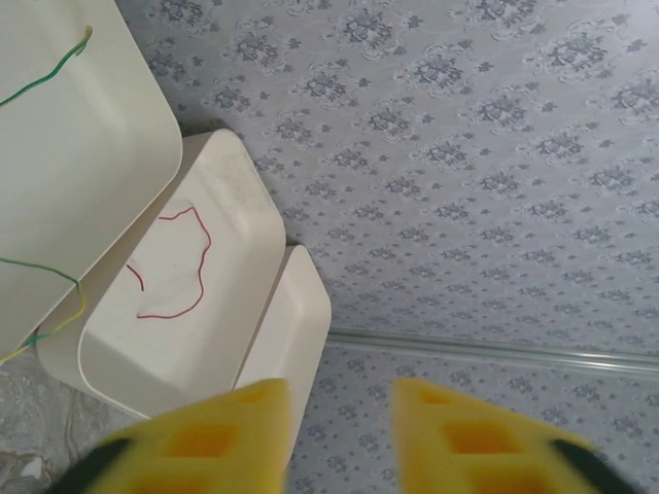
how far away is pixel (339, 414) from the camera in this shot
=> That's 38.8 inches.
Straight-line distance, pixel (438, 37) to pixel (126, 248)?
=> About 14.9 inches, straight-line.
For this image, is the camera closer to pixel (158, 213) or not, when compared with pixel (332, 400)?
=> Yes
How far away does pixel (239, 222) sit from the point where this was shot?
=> That's 27.4 inches.
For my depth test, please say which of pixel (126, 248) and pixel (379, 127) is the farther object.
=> It would be pixel (379, 127).
